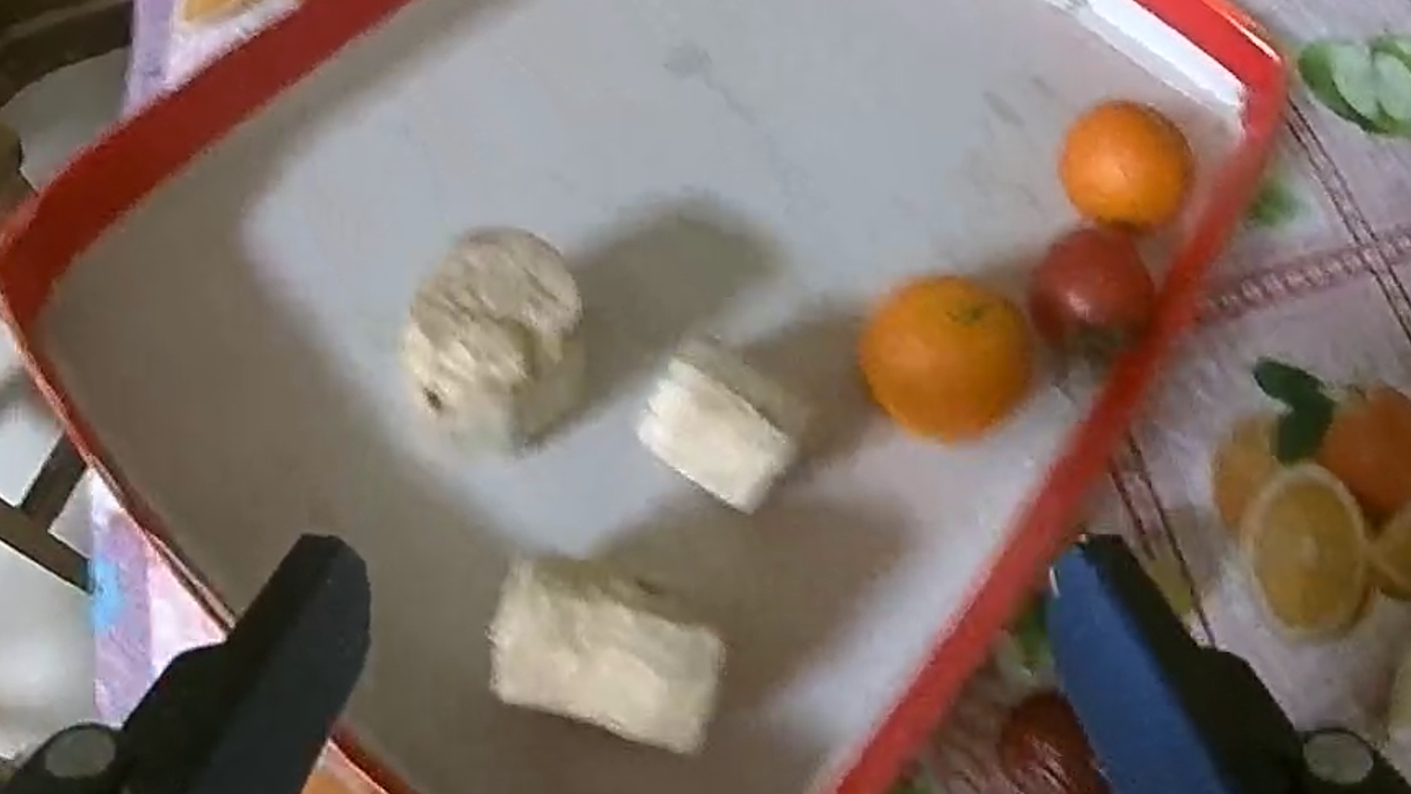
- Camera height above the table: 20.1cm
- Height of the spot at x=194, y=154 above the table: 1.9cm
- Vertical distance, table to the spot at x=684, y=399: 3.0cm
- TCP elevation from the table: 7.1cm
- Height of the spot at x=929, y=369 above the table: 3.0cm
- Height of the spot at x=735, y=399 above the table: 3.2cm
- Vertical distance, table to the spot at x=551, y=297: 3.6cm
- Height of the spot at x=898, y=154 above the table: 0.0cm
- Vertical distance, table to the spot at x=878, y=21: 0.0cm
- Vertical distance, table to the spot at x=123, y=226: 1.7cm
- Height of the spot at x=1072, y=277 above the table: 2.7cm
